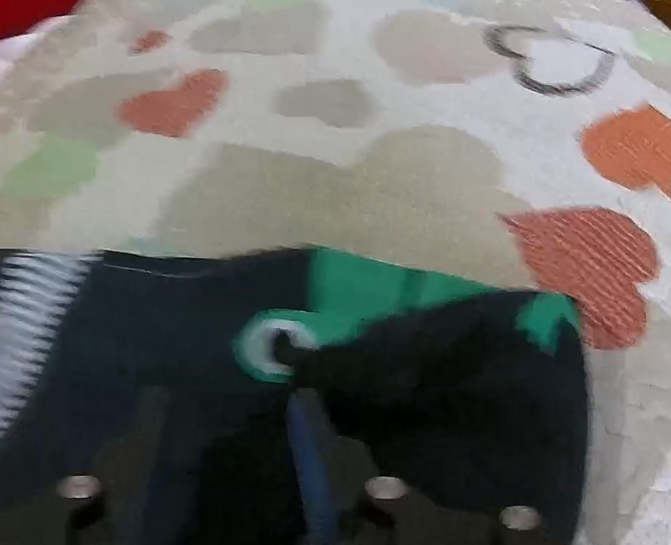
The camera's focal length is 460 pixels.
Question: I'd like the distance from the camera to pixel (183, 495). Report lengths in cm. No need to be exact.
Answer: 15

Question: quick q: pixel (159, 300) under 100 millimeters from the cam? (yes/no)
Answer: no

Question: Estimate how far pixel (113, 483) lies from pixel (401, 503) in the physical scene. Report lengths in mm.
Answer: 55

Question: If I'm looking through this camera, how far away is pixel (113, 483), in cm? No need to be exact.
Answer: 7

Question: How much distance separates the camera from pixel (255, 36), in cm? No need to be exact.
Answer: 36

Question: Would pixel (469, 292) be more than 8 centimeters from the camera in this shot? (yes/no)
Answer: yes

